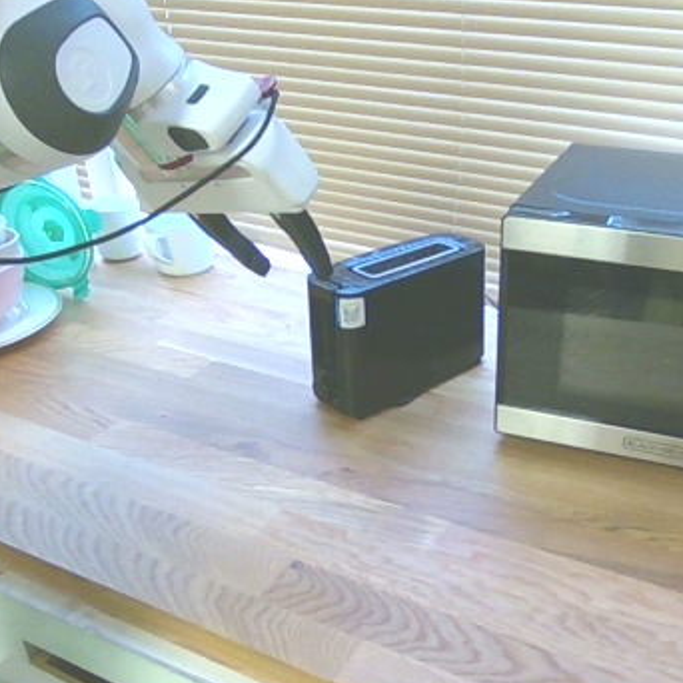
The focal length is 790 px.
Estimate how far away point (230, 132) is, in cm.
57.8
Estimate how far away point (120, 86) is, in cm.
51.1
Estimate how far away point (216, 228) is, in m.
0.733
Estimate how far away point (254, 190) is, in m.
0.636
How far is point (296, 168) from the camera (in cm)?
61.6
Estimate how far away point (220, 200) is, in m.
0.672
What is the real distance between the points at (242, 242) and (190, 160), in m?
0.134
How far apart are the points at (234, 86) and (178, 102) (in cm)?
4.3
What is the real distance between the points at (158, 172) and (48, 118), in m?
0.204
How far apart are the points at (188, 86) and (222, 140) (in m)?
0.056
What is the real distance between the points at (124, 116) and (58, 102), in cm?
4.8
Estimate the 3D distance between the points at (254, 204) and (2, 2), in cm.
22.3
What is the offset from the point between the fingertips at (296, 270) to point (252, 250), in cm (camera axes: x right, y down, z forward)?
-4.4, -2.0, 0.4
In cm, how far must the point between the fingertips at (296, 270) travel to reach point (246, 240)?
5.5
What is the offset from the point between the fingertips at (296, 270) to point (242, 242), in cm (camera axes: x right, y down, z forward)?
-5.0, -2.6, -0.7
